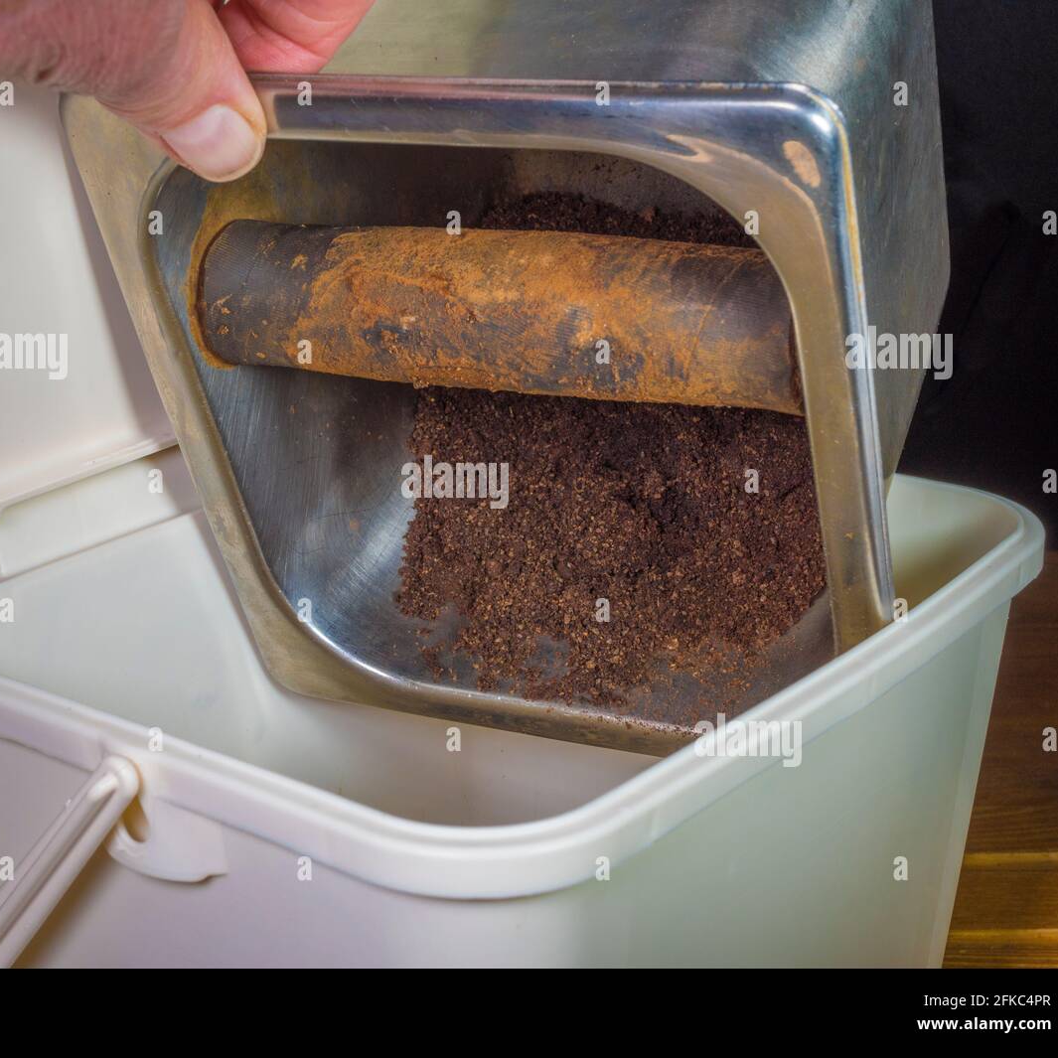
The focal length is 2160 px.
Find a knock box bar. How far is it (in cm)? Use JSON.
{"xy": [506, 314], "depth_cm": 46.2}
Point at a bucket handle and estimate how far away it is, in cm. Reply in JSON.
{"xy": [46, 872], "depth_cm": 42.0}
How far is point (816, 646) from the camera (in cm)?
49.1
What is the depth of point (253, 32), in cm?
43.2
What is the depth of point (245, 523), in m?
0.52
